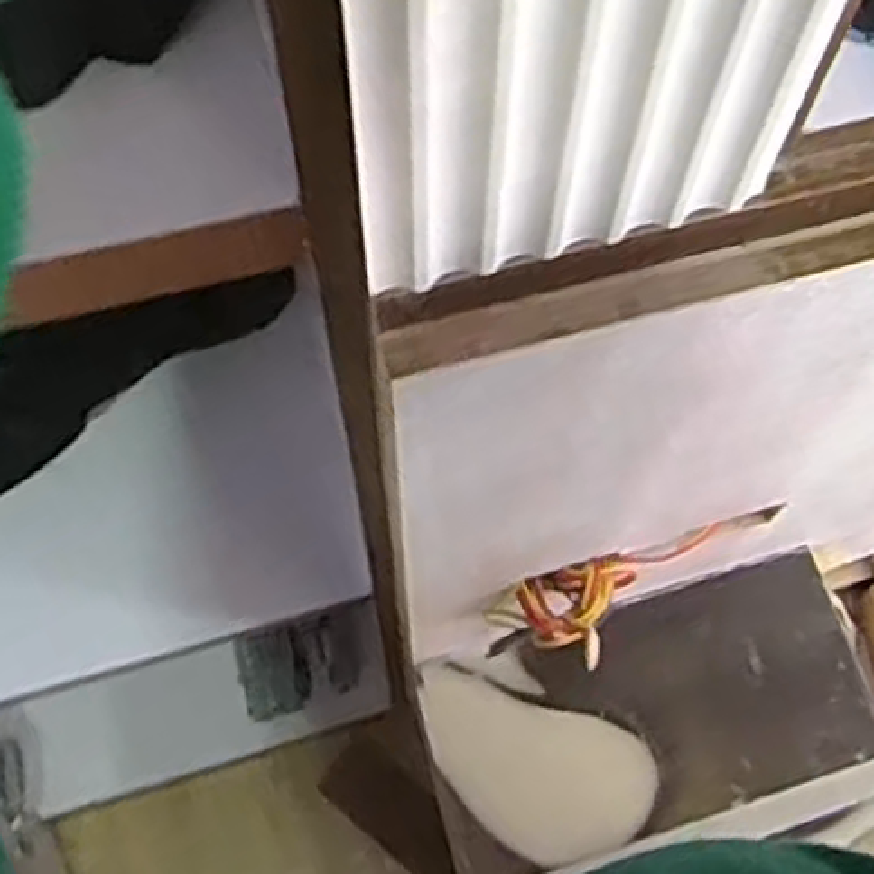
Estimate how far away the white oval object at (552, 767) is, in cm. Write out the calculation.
Opposite edges: (418, 700), (658, 791)
Actual size ≈ 19.6 cm
Apparent size = √((658 − 418)² + (791 − 700)²) = 257 px
Focal length ≈ 1160 px
Depth = focal length × actual size ÷ apparent size = 1160 × 19.6 ÷ 257 = 88.5 cm
